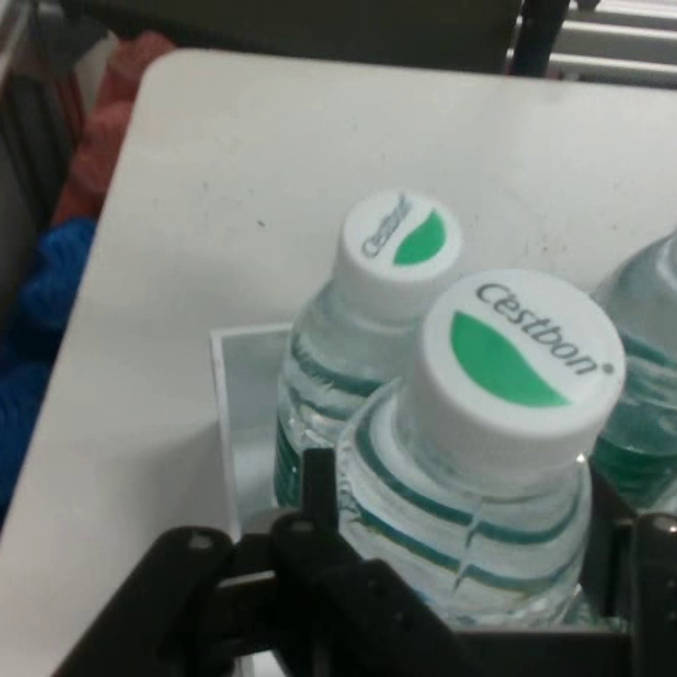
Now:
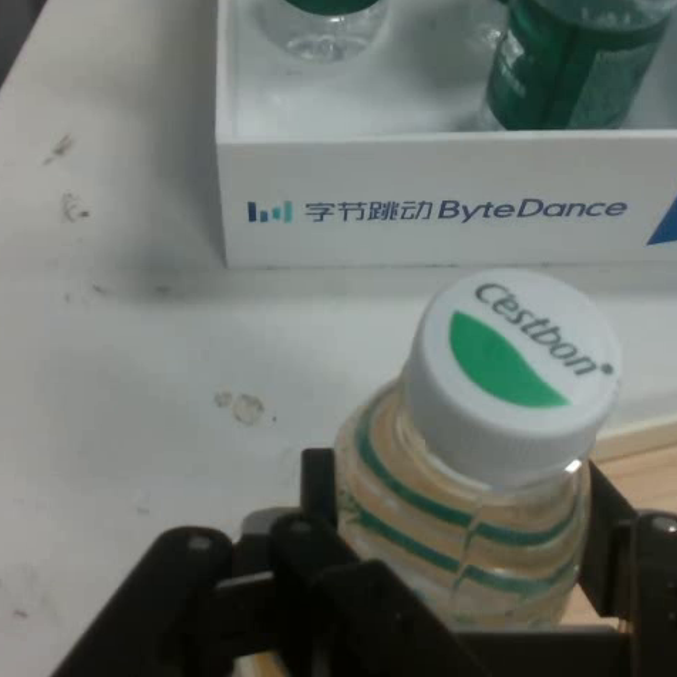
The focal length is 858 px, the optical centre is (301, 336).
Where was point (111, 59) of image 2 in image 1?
[100, 580]
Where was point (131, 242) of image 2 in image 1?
out of view
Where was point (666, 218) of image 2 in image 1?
out of view
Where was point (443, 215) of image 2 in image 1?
out of view
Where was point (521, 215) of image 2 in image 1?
out of view
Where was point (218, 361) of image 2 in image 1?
out of view
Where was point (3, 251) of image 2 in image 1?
out of view
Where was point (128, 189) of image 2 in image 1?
out of view
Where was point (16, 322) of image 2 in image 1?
out of view
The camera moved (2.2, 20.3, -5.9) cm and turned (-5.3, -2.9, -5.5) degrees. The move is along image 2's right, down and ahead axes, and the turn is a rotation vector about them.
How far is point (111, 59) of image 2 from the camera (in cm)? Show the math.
Match in image 1: (100, 580)
Lens distortion: small
Without the rotation = (100, 580) rotated by (5.3, 2.9, 5.5) degrees = (131, 477)
Parallax in y = 477 − 59 = 418 px
Pixels from centre = 477 − 336 = 141 px
Depth = (focal length × move down − pixels from centre × move ahead) ÷ parallax = (858 × 20.3 − 141 × (-5.9)) ÷ 418 = (17417.4 − (-831.9)) ÷ 418 = 18249.3 ÷ 418 = 43.7 cm
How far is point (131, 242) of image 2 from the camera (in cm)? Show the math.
Match in image 1: out of view, so can't triangulate
Depth ≈ 38.3 cm
